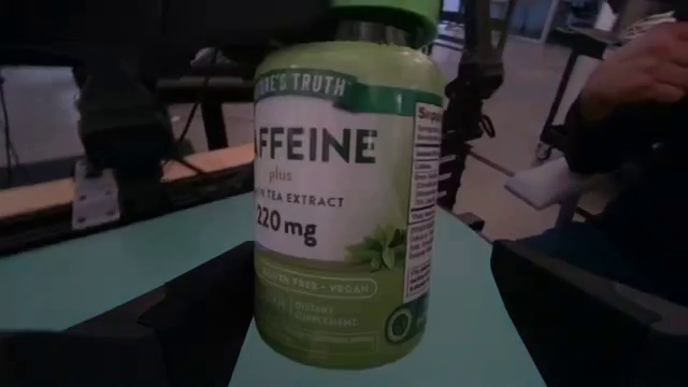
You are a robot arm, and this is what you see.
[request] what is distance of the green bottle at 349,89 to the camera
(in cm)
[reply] Approx. 7.4 cm
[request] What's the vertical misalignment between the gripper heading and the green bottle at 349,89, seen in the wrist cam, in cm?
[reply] 5.1 cm up
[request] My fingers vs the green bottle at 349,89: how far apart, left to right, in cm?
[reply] 0.9 cm to the left
